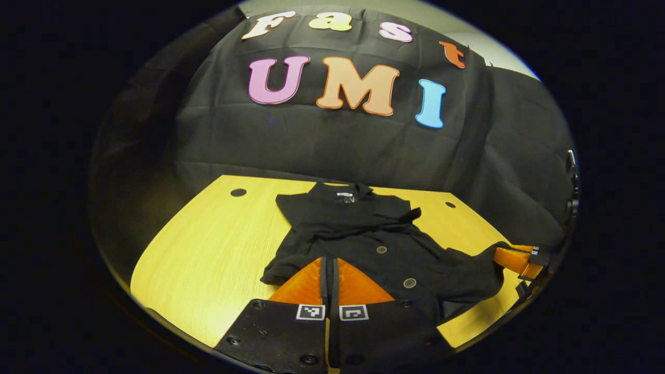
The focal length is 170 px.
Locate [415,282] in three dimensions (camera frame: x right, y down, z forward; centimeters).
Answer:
(14.4, 18.4, 21.5)

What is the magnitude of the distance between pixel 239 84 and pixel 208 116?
242mm

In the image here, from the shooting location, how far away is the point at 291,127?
2.068 feet

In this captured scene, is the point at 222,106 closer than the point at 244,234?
No

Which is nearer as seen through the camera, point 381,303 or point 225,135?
point 381,303

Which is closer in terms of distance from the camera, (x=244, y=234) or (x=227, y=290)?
(x=227, y=290)

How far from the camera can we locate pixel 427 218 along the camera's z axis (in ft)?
1.423

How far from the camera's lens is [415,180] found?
70.4 cm

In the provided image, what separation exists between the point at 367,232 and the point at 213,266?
1.038ft

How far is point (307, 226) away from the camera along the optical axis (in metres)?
0.316

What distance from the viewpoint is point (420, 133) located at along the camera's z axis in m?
0.618

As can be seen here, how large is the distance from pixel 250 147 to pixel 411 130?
0.726 metres

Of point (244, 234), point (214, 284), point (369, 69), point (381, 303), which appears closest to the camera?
point (381, 303)

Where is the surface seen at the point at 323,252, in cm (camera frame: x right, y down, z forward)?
(-1.7, 13.2, 27.9)

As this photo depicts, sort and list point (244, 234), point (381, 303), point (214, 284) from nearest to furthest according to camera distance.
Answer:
1. point (381, 303)
2. point (214, 284)
3. point (244, 234)

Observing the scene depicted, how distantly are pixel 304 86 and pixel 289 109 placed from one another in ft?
0.435

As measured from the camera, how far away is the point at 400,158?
26.87 inches

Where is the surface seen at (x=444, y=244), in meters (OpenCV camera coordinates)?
(0.280, 0.158, 0.318)

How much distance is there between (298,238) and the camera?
0.292 m

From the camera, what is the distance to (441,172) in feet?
2.144

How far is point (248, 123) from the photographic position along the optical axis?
613mm

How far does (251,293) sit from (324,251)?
0.519 feet

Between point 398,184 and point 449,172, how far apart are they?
278mm
